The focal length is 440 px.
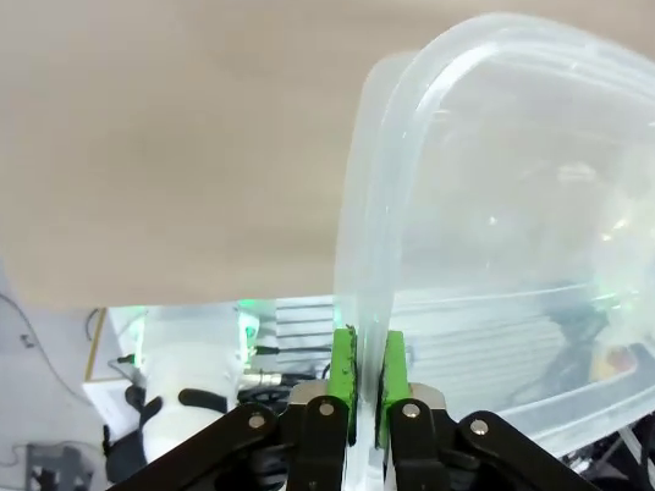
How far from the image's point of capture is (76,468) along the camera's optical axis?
6.476 feet

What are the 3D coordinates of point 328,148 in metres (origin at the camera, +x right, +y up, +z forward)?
(0.000, 0.082, 0.366)

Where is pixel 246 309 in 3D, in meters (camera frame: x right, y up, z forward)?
(-0.116, -0.091, 0.619)

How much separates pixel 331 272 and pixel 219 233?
4.65 inches

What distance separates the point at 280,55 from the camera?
12.44 inches

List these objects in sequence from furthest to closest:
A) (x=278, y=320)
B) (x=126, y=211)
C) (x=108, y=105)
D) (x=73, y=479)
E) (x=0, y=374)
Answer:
(x=73, y=479)
(x=0, y=374)
(x=278, y=320)
(x=126, y=211)
(x=108, y=105)

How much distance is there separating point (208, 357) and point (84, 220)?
23.5 centimetres

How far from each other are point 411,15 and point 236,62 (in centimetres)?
14.2

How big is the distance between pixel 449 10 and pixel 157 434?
0.492 metres

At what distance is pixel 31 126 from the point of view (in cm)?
30.0

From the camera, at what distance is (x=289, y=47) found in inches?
12.36

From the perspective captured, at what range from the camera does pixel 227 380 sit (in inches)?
20.19

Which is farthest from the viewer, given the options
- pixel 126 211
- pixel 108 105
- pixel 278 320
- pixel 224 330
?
pixel 278 320

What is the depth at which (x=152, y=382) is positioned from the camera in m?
0.484

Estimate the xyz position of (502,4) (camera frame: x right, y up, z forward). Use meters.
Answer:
(0.147, 0.206, 0.317)

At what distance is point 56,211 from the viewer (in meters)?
0.346

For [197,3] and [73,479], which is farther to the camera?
[73,479]

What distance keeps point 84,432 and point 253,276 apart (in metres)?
2.077

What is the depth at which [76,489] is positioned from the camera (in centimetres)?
188.0

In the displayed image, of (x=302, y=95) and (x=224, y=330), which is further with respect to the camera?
(x=224, y=330)

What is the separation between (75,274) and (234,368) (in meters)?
0.239

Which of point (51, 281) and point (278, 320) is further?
point (278, 320)

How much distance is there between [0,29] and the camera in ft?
0.824
